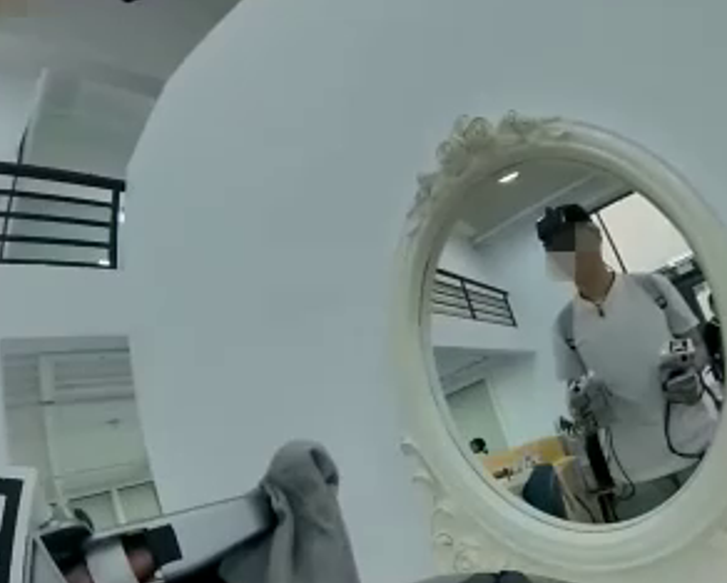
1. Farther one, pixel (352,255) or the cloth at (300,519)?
pixel (352,255)
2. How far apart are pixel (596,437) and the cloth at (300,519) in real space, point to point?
Around 44.8 centimetres, point to point.
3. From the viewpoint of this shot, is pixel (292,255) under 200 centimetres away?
yes
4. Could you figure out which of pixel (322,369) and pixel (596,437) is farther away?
Pixel (322,369), it's more distant.
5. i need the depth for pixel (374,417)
Maybe 68.7 centimetres.
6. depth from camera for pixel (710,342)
Roughly 32.3 centimetres from the viewpoint.
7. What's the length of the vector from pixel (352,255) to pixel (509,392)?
I get 40.7 centimetres.
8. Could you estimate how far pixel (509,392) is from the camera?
Looks like 55.5 centimetres.
